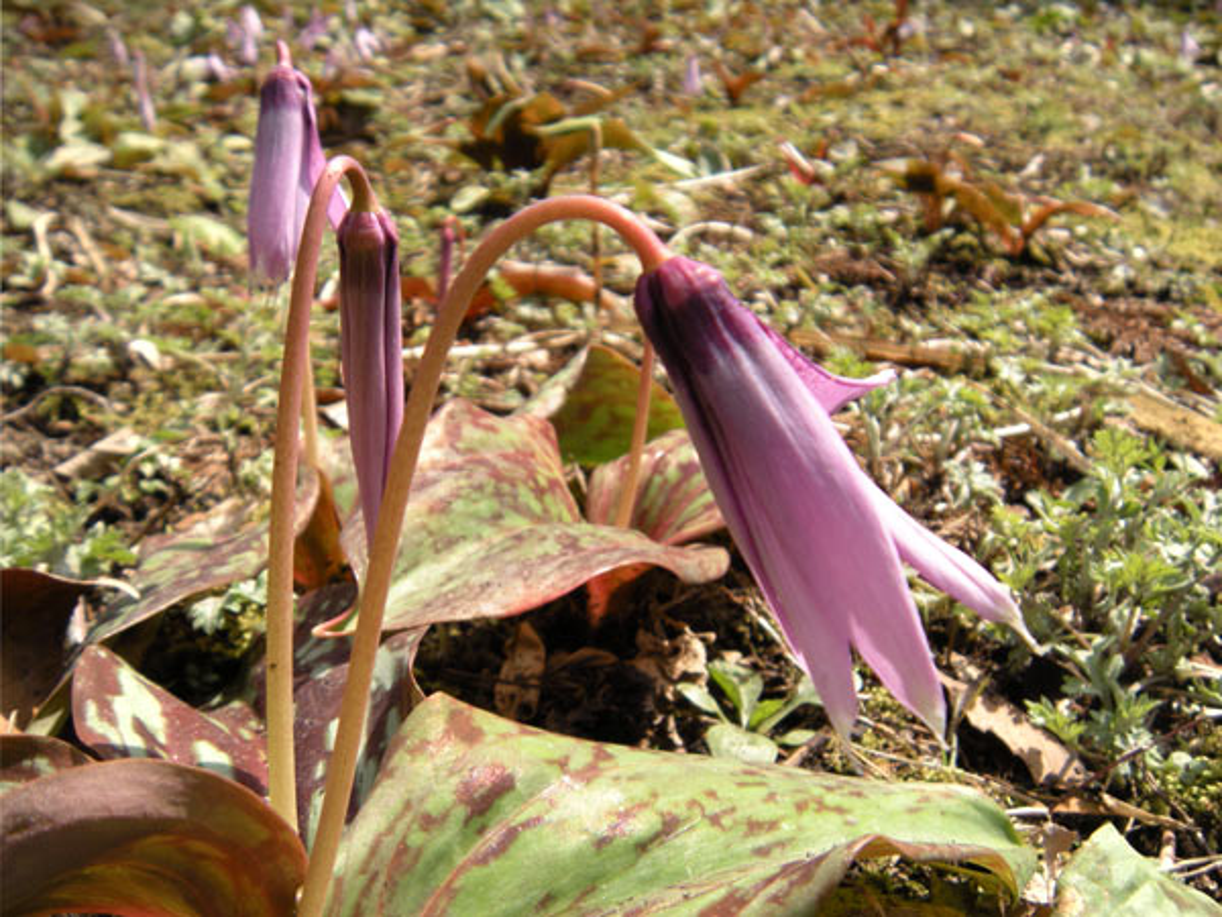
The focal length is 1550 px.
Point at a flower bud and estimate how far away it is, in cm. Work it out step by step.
Position in the image: (371, 347)
Endpoints: (367, 212), (371, 543)
Apparent size = √((371 − 367)² + (543 − 212)²) = 331 px
Real size ≈ 4.0 cm
Depth = focal length × real size / apparent size = 1550 × 4.0 / 331 = 18.7 cm
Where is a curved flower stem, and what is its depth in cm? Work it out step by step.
Position in the image: (286, 500)
Endpoints: (273, 805), (328, 164)
Apparent size = √((328 − 273)² + (805 − 164)²) = 643 px
Real size ≈ 8.0 cm
Depth = focal length × real size / apparent size = 1550 × 8.0 / 643 = 19.3 cm
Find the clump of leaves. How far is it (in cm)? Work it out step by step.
Position in the image: (982, 200)
Endpoints: (882, 168), (1115, 219)
Apparent size = √((1115 − 882)² + (219 − 168)²) = 239 px
Real size ≈ 6.7 cm
Depth = focal length × real size / apparent size = 1550 × 6.7 / 239 = 43.5 cm
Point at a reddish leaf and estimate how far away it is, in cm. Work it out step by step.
Position in the image: (504, 528)
Endpoints: (349, 528), (724, 553)
Apparent size = √((724 − 349)² + (553 − 528)²) = 376 px
Real size ≈ 5.9 cm
Depth = focal length × real size / apparent size = 1550 × 5.9 / 376 = 24.3 cm
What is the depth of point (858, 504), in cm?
15.1
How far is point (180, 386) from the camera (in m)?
0.382
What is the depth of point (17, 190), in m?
0.510
